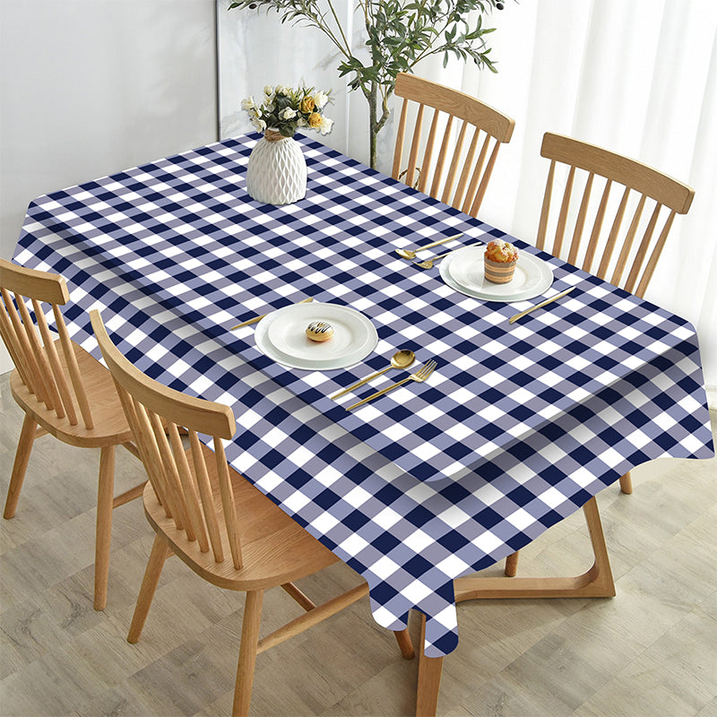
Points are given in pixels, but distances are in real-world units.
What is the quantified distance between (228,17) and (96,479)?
173cm

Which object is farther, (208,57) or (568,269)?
(208,57)

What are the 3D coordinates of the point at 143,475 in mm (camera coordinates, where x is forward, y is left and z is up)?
(2639, 635, -346)

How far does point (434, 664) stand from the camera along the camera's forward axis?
1751 mm

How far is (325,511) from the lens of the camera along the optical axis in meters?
1.53

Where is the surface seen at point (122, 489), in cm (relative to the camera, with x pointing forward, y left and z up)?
(258, 68, -38)

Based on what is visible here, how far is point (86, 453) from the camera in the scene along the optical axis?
2709 mm

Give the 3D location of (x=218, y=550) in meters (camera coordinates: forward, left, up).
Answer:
(1.68, 0.26, -0.36)

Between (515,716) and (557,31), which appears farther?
(557,31)

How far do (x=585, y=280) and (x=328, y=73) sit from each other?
2.05m

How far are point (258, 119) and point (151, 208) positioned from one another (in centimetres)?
36

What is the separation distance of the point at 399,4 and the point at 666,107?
1.04 meters

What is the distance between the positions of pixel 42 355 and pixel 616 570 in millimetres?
1550

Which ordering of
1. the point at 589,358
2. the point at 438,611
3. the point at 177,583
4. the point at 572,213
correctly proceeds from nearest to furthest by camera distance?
1. the point at 438,611
2. the point at 589,358
3. the point at 177,583
4. the point at 572,213

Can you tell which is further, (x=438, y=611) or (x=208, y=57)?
(x=208, y=57)

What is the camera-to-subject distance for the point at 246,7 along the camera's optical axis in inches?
129

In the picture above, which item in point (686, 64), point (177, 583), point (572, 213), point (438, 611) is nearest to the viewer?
point (438, 611)

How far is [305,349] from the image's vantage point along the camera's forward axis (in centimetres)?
178

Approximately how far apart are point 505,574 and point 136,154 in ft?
6.47

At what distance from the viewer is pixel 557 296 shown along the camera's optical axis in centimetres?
198

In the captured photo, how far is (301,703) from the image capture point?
79.4 inches

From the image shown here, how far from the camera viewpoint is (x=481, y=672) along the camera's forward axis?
2094 millimetres

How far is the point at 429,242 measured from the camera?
86.0 inches
